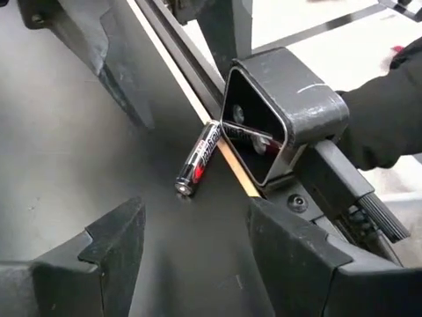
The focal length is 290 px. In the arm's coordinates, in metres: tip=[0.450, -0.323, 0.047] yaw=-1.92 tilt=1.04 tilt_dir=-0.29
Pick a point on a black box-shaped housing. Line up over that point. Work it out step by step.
Black box-shaped housing: at (283, 115)
Spot straight below the gripper: (200, 247)
Gap right in the picture: about 0.032 m
Gap up in the picture: about 0.018 m
Picture right, in the arm's axes = (cos(yaw), sin(yaw)) = (cos(-1.92), sin(-1.92)) = (-0.342, -0.940)
Picture up, in the arm's axes = (-sin(yaw), cos(yaw)) = (0.940, -0.342)
Move = gap right * picture right + gap up * picture up = 0.032 * (-0.342, -0.940) + 0.018 * (0.940, -0.342) = (0.006, -0.036) m
Target = tip + move = (0.450, -0.323) + (0.006, -0.036) = (0.456, -0.359) m
Length of the move = sqrt(0.006^2 + (-0.036)^2) = 0.036 m
Lined up before the move (within 0.02 m)? 0.036 >= 0.02, so no
